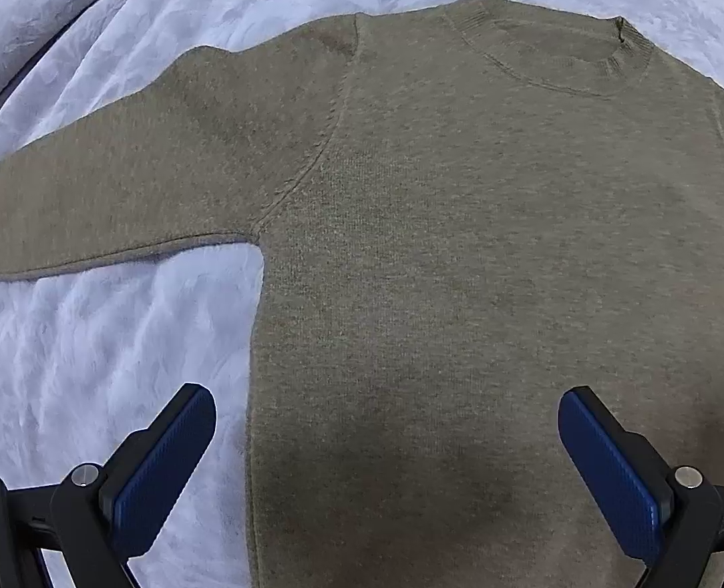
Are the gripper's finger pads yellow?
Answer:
No, they're blue.
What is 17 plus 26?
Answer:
17 plus 26 is 43.
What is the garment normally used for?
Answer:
It is worn on the upper body to keep warm.
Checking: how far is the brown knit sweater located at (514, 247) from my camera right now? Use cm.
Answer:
24.0 centimetres or so.
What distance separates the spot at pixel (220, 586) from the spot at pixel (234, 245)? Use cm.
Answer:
23.8 centimetres or so.
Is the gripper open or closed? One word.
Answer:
Open
